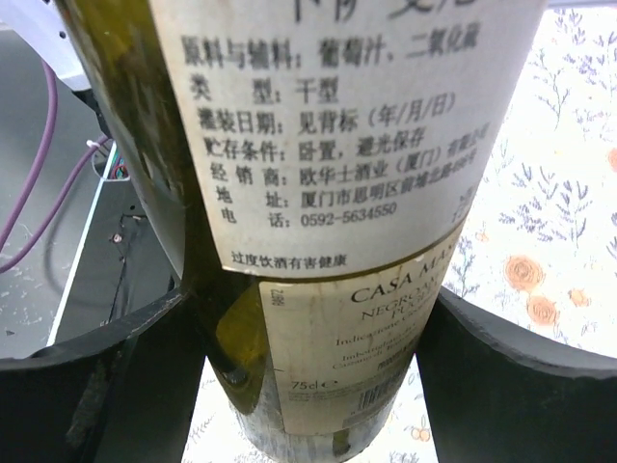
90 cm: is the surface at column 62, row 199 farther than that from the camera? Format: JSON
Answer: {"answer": false}
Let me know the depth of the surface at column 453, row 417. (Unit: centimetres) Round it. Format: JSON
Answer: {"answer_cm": 10}
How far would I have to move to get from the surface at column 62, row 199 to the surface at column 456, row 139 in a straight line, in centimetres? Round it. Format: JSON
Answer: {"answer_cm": 55}
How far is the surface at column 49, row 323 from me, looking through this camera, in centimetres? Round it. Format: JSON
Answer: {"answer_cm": 42}
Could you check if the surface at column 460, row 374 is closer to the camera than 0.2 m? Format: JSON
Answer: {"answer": true}
